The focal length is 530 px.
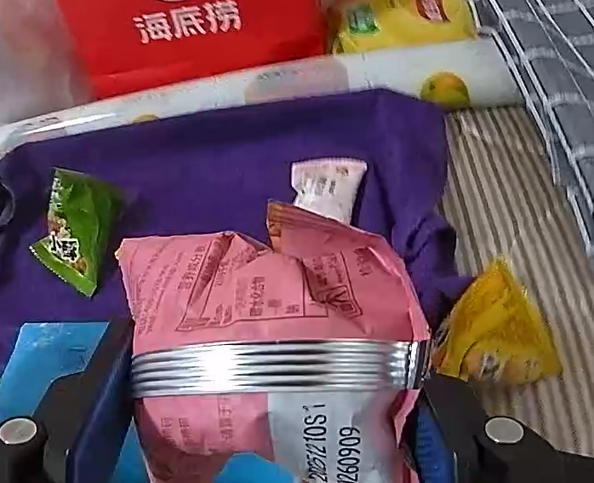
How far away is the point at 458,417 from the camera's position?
86 millimetres

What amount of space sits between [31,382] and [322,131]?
27.4 cm

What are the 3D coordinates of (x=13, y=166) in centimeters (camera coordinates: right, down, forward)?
(-24.7, -6.2, 40.7)

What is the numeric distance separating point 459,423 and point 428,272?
18.7cm

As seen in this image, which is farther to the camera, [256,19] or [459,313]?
[256,19]

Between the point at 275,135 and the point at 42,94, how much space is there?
0.245m

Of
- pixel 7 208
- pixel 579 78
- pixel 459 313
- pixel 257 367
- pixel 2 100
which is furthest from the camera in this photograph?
pixel 2 100

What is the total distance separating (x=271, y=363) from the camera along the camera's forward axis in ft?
0.298

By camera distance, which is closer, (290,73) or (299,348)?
(299,348)

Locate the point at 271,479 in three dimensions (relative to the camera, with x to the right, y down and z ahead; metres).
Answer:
(-0.008, 0.092, 0.188)

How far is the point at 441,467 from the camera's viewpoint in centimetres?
7.9

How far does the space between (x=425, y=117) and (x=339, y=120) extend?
67mm

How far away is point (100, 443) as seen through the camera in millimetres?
82

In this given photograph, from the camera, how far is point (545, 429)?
23.1 centimetres

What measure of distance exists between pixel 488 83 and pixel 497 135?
0.043 meters

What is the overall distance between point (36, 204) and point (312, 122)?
24.1 cm

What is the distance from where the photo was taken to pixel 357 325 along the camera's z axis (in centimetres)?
9.7

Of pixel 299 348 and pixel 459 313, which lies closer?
pixel 299 348

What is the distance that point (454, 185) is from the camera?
36.0 centimetres

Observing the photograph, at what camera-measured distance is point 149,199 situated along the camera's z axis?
391 millimetres

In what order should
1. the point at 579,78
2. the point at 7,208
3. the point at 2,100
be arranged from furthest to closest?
the point at 2,100 → the point at 7,208 → the point at 579,78

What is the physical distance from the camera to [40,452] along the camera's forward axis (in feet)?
0.235

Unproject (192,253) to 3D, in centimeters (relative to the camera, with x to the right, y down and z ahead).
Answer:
(-2.2, 0.3, 11.1)
